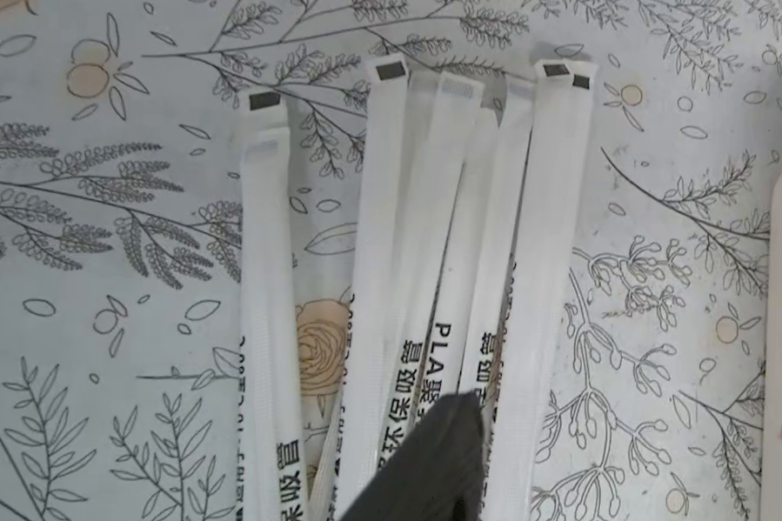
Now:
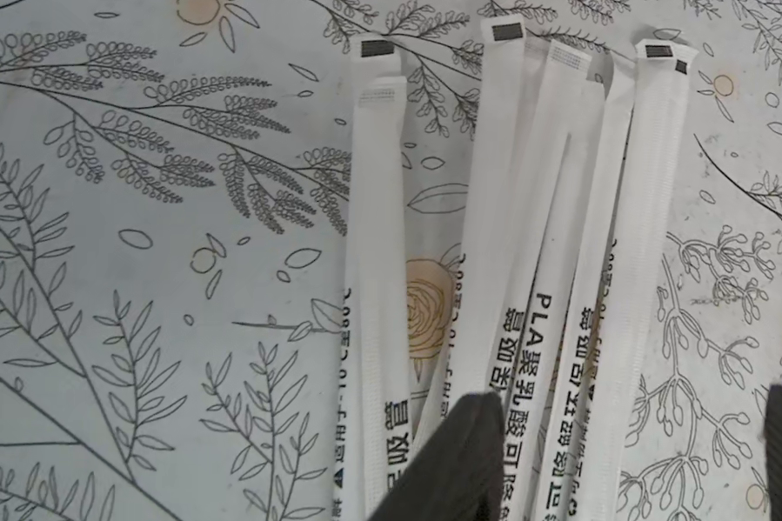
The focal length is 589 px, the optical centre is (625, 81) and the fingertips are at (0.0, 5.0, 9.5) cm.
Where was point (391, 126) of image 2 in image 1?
[275, 177]
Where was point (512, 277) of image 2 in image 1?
[408, 310]
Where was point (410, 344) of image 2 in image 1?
[306, 385]
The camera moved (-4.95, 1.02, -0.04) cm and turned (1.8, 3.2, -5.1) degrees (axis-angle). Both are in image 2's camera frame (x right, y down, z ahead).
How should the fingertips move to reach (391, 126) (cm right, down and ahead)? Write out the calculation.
Same point in image 1: (275, 177)
Lens distortion: small
Corrected for the turn = (275, 177) rotated by (-1.8, -3.2, 5.1) degrees = (219, 166)
Disparity in x = 219 - 391 = -172 px
Pixels from centre = 219 - 625 = -406 px
Depth = (focal length * move right - pixels from centre * move ahead) / disparity = (589 * (-4.95) - (-406) * (-0.04)) / (-172) = (-2915.55 - 16.24) / (-172) = -2931.79 / (-172) = 17.0 cm
Right of the camera = (x - centre x) * depth / focal length = (391 - 625) * 17.0 / 589 = -6.8 cm
Down from the camera = (y - centre y) * depth / focal length = (126 - 81) * 17.0 / 589 = 1.3 cm
From the fingertips = (right, down, depth) - fingertips = (-6.8, 1.3, 17.0) - (0.0, 5.0, 9.5) = (-6.8, -3.7, 7.5) cm
If I closed now, would that point be between the fingertips? no
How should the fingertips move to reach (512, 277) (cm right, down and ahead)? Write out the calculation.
Same point in image 1: (408, 310)
Lens distortion: small
Corrected for the turn = (408, 310) rotated by (-1.8, -3.2, 5.1) degrees = (346, 315)
Disparity in x = 346 - 512 = -166 px
Pixels from centre = 346 - 625 = -279 px
Depth = (focal length * move right - pixels from centre * move ahead) / disparity = (589 * (-4.95) - (-279) * (-0.04)) / (-166) = (-2915.55 - 11.16) / (-166) = -2926.71 / (-166) = 17.6 cm
Right of the camera: about -3.4 cm
Down from the camera: about 5.5 cm
From the fingertips = (right, down, depth) - fingertips = (-3.4, 5.5, 17.6) - (0.0, 5.0, 9.5) = (-3.4, 0.5, 8.1) cm
If I closed now, would that point be between the fingertips? no
